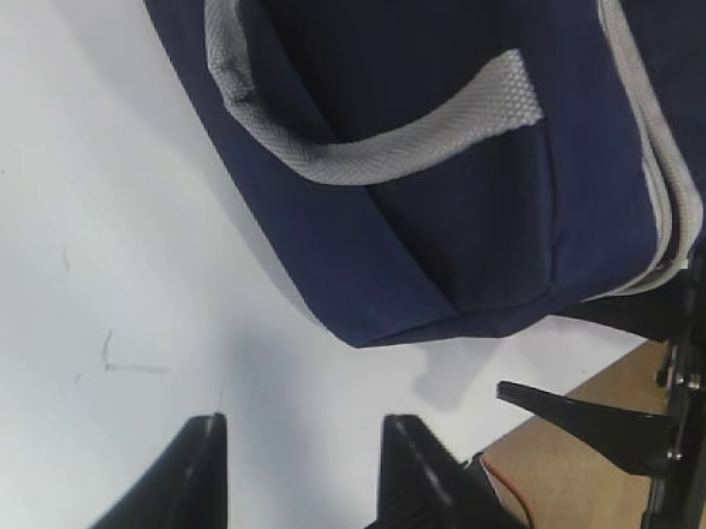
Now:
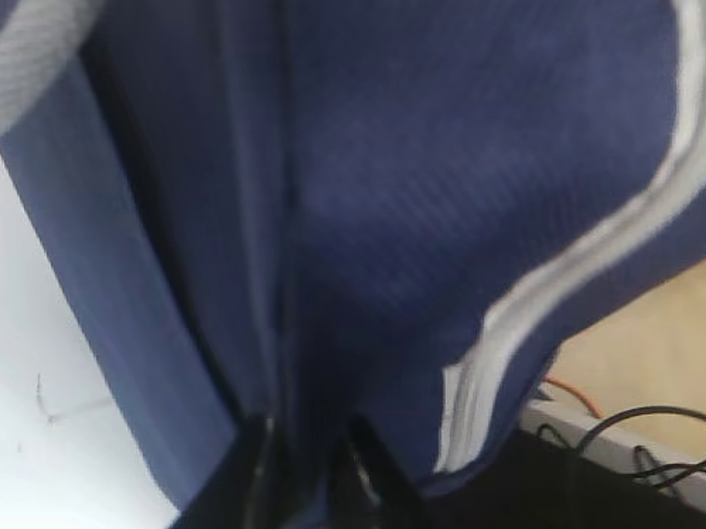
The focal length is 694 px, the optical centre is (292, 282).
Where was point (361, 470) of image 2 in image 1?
on the gripper
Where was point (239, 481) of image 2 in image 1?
on the gripper
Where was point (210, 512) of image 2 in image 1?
on the gripper
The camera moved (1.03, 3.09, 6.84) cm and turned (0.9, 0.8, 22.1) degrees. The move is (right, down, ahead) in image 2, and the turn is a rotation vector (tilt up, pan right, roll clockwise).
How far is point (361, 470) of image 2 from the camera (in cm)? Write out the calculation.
Match in image 1: it moves with the camera, so can't triangulate
Depth ≈ 9.5 cm
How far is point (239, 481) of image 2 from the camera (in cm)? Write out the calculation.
Match in image 1: it moves with the camera, so can't triangulate
Depth ≈ 9.2 cm
